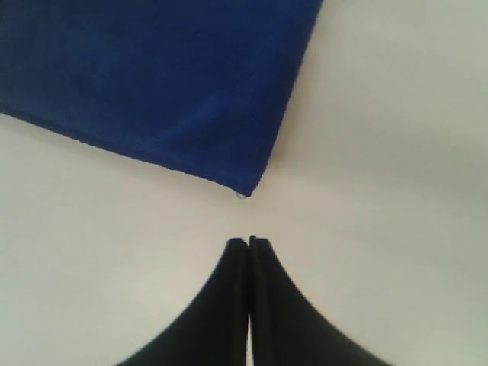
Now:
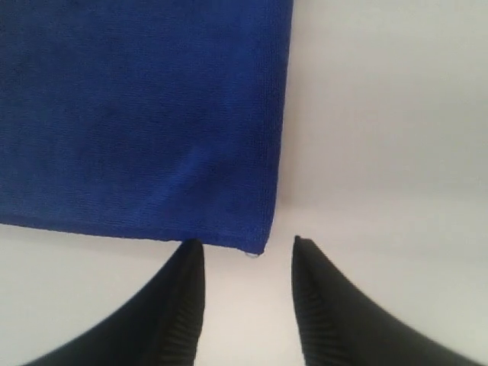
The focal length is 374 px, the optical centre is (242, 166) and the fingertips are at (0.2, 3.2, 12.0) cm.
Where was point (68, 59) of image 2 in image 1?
out of view
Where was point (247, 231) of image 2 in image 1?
[241, 176]
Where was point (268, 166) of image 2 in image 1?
[270, 126]
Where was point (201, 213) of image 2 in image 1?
[207, 152]
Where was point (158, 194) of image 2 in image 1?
[176, 128]
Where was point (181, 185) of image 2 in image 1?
[196, 125]
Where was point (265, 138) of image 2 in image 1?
[274, 101]
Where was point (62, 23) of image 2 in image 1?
out of view
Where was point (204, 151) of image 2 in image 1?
[222, 101]
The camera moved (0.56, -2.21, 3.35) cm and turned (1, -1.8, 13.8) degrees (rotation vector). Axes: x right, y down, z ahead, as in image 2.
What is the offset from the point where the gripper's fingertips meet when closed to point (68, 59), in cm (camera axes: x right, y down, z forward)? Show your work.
In image 1: out of view, so can't triangulate
Depth ≈ 19.7 cm
Right of the camera ≈ -9.1 cm
Down from the camera ≈ -5.5 cm
Offset = (right, down, depth) − fingertips = (-9.1, -5.5, 19.7) − (0.2, 3.2, 12.0) = (-9.3, -8.7, 7.7) cm
Would the fingertips close on that exact spot? no
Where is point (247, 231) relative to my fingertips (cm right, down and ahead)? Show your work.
In image 1: (241, 176)
Lens distortion: small
Without the rotation = (241, 176) rotated by (-1, 1.8, -13.8) degrees = (256, 181)
Parallax in y = 181 − 231 = -50 px
Pixels from centre = 181 − 166 = 15 px
Depth = (focal length × move down − pixels from centre × move ahead) / parallax = (374 × (-2.21) − 15 × 3.35) / (-50) = (-826.54 − 50.25) / (-50) = -876.79 / (-50) = 17.5 cm
Right of the camera = (x − centre x) × depth / focal length = (247 − 242) × 17.5 / 374 = 0.2 cm
Down from the camera = (y − centre y) × depth / focal length = (231 − 166) × 17.5 / 374 = 3.0 cm
Offset = (right, down, depth) − fingertips = (0.2, 3.0, 17.5) − (0.2, 3.2, 12.0) = (0.0, -0.2, 5.5) cm
Would the fingertips close on that exact spot? no
